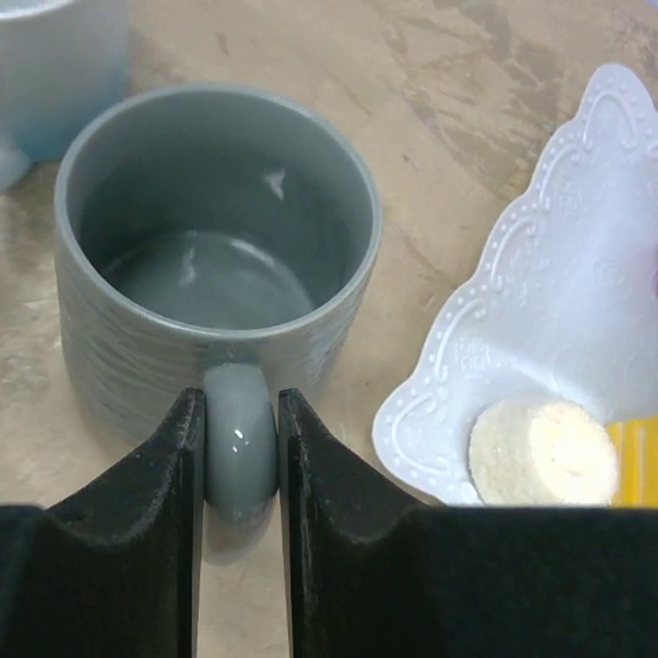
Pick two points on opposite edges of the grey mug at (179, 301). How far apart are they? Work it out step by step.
Actual span ~ 11.9 cm
Edge pixels: (121, 430), (274, 95)
Span in the image = sqrt((274 - 121)**2 + (430 - 95)**2) = 368 px
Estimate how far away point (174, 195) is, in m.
0.212
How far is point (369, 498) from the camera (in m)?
0.080
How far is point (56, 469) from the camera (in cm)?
22.3
